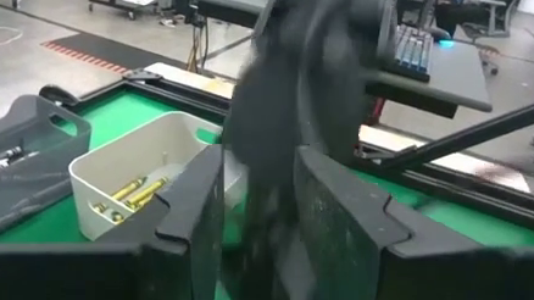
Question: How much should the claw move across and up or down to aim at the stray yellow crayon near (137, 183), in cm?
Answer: 12.4 centimetres to the left; 22.3 centimetres down.

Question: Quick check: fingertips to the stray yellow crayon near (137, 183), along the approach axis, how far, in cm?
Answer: 33.6 centimetres.

